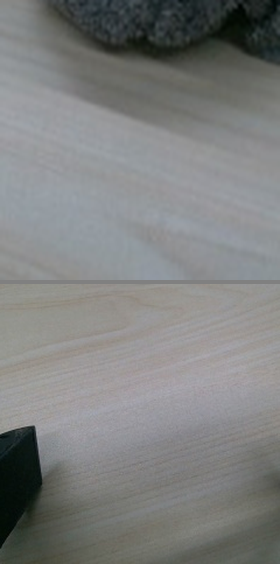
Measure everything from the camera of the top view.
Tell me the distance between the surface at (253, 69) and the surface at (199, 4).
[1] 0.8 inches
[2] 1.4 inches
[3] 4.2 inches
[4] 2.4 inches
2
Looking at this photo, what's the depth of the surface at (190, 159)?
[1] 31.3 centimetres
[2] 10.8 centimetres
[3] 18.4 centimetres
3
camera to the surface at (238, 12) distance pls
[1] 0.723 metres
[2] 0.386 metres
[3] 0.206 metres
3
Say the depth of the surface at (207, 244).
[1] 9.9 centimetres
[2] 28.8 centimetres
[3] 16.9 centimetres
3
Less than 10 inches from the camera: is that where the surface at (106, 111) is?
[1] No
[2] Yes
2
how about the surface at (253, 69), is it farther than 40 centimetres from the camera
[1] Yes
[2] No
2
